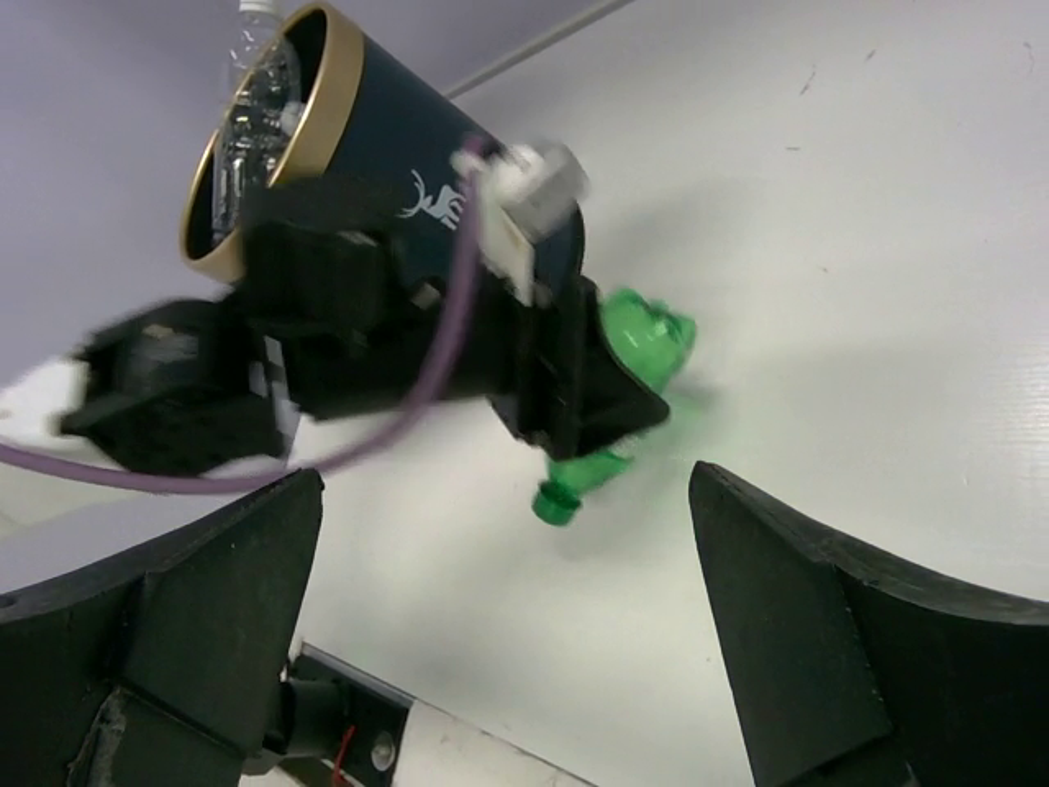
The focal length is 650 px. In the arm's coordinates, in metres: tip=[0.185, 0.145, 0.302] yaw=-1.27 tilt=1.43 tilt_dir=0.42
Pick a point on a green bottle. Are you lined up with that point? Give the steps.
Green bottle: at (649, 336)
Where the gripper would land if it went straight down: (894, 629)
Gap right in the picture ~ -0.063 m
Gap up in the picture ~ 0.162 m
Picture right, in the arm's axes = (cos(yaw), sin(yaw)) = (cos(-1.27), sin(-1.27)) = (0.296, -0.955)
Picture up, in the arm's axes = (-sin(yaw), cos(yaw)) = (0.955, 0.296)
Move = gap right * picture right + gap up * picture up = -0.063 * (0.296, -0.955) + 0.162 * (0.955, 0.296) = (0.136, 0.108) m
Target = tip + move = (0.185, 0.145) + (0.136, 0.108) = (0.321, 0.253) m
Distance to move = sqrt(0.136**2 + 0.108**2) = 0.174 m
Lined up (within 0.02 m)? 0.174 >= 0.02, so no
